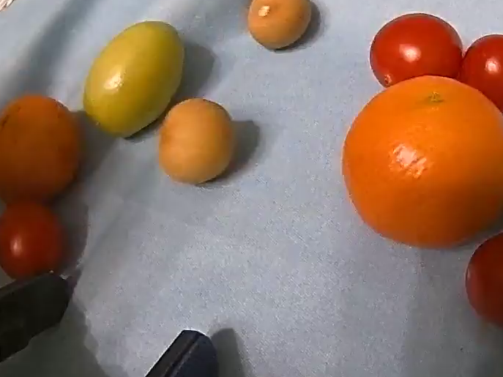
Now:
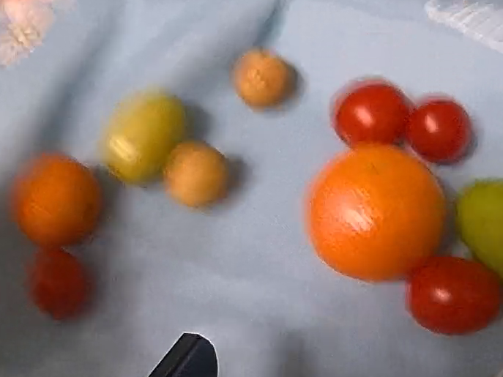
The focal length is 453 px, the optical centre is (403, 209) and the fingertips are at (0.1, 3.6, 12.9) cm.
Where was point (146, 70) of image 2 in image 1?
[149, 6]
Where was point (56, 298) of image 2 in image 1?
[27, 262]
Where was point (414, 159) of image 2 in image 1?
[478, 95]
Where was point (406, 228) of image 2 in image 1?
[472, 172]
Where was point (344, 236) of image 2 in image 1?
[396, 177]
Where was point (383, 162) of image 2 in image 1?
[445, 92]
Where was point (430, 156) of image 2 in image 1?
[492, 99]
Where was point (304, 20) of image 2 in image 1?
out of view
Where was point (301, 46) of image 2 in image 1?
out of view
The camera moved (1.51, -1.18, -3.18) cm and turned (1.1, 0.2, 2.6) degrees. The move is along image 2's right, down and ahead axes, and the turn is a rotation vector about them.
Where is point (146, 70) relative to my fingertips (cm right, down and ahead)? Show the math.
Same point in image 1: (149, 6)
Lens distortion: too large to triangulate
Estimated depth: about 19.7 cm
Right of the camera: about -13.1 cm
Down from the camera: about -7.1 cm
Offset = (right, down, depth) - fingertips = (-13.1, -7.1, 19.7) - (0.1, 3.6, 12.9) = (-13.2, -10.7, 6.8) cm
Between the fingers? no
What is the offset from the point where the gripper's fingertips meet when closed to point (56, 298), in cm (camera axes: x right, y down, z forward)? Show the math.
Same point in image 1: (27, 262)
Lens distortion: too large to triangulate
Estimated depth: about 13.5 cm
Right of the camera: about -13.4 cm
Down from the camera: about 3.5 cm
Offset = (right, down, depth) - fingertips = (-13.4, 3.5, 13.5) - (0.1, 3.6, 12.9) = (-13.5, -0.1, 0.6) cm
Between the fingers? no
